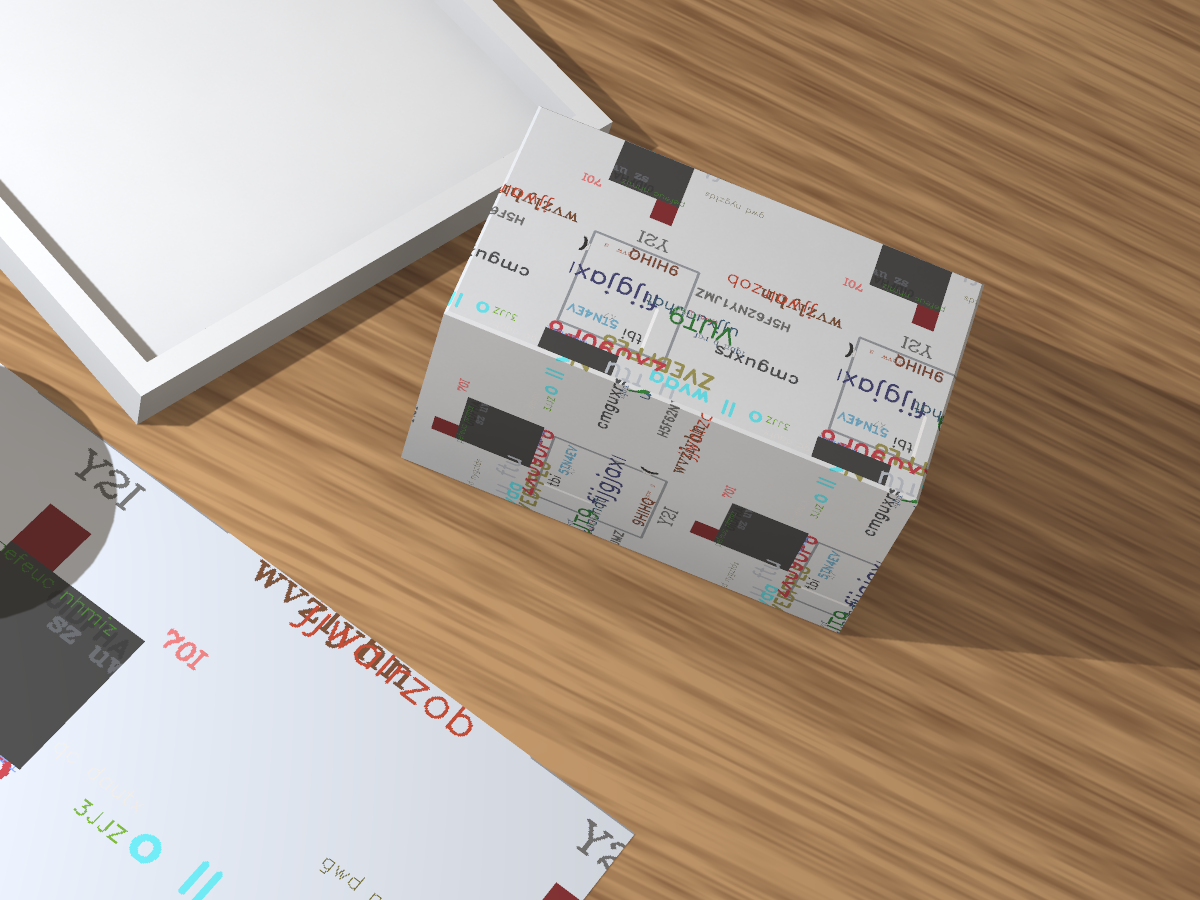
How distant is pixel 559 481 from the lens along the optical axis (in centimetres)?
71.2

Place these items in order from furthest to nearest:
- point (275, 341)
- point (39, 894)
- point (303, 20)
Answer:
1. point (303, 20)
2. point (275, 341)
3. point (39, 894)

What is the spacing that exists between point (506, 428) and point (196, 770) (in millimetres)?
118

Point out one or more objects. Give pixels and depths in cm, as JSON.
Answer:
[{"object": "box", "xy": [693, 371], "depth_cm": 67.8}]

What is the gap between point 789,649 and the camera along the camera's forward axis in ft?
2.368

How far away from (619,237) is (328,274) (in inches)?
3.52

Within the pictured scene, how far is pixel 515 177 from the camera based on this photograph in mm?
698

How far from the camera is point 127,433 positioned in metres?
0.713

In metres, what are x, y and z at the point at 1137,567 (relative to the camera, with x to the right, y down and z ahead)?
(0.150, 0.033, 0.761)

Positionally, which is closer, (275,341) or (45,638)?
(45,638)

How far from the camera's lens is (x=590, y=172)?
27.74 inches

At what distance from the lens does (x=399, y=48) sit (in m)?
0.800

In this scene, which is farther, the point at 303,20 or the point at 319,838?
the point at 303,20

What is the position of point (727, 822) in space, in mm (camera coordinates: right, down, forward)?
(32, 95, 690)

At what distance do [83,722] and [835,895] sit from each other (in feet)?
0.631

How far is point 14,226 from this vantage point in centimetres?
72.3

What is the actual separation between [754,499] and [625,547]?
5.0 cm

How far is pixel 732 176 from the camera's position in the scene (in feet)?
2.643
